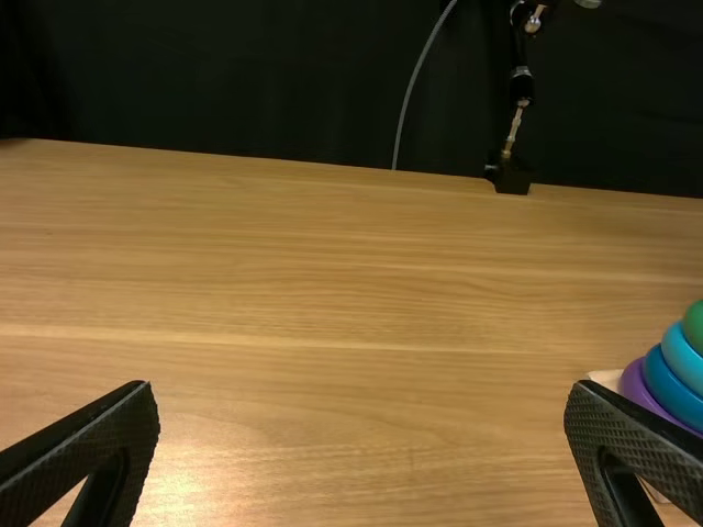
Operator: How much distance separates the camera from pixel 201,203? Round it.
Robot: It's about 19 inches away.
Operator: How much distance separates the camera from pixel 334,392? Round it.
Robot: It's about 11 inches away.
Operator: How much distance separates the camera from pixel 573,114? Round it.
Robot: It's about 26 inches away.
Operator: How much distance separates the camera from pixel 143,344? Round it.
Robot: It's about 12 inches away.
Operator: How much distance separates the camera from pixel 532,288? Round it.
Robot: It's about 16 inches away.
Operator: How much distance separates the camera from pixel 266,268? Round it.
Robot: It's about 15 inches away.
